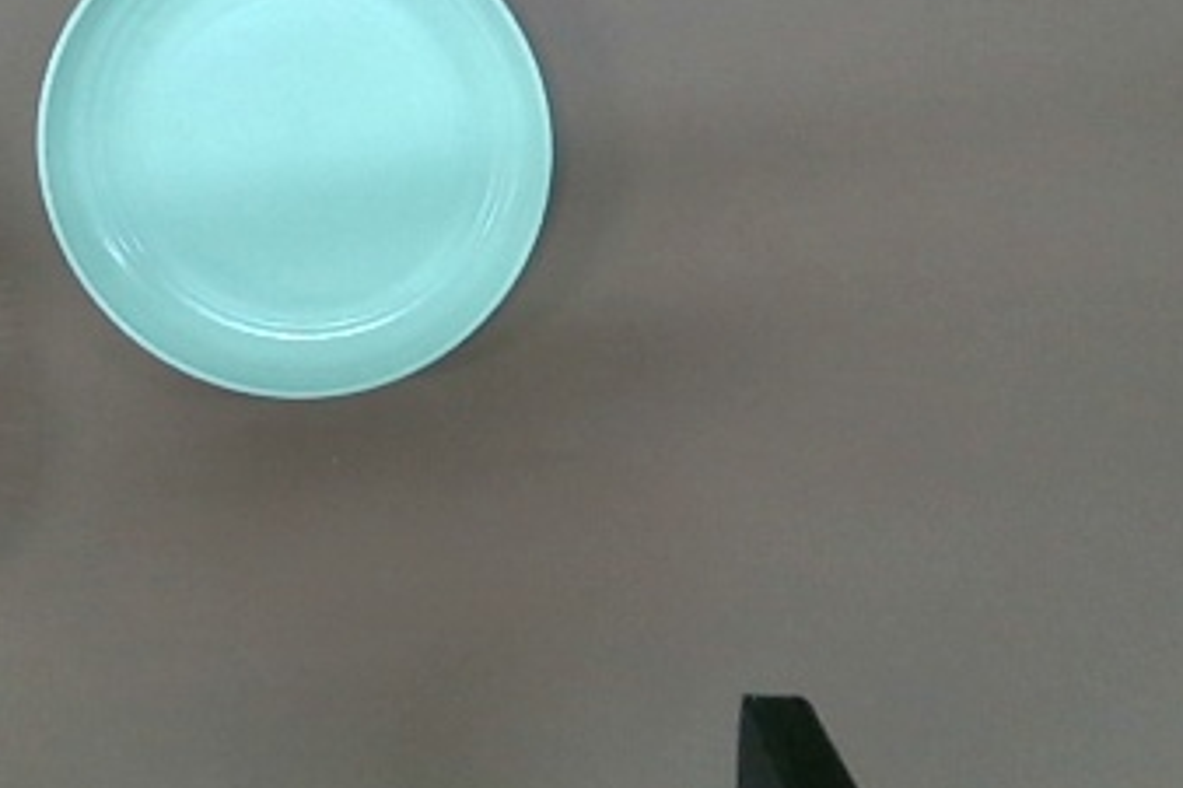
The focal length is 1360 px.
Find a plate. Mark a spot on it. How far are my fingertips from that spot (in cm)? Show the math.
Where the fingertips would meet: pixel (342, 724), depth ≈ 16.4 cm
Plate: pixel (295, 145), depth ≈ 54.0 cm
Ahead = object depth − fingertip depth = 54.0 − 16.4 = 37.6 cm
Right of the fingertips ≈ -4.2 cm
Down from the fingertips ≈ -8.8 cm
Straight-line distance = √(ahead² + right² + down²) = √(37.6² + (-4.2)² + (-8.8)²) = 38.8 cm
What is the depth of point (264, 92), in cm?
53.5
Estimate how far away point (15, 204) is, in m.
0.551
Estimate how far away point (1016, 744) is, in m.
0.607
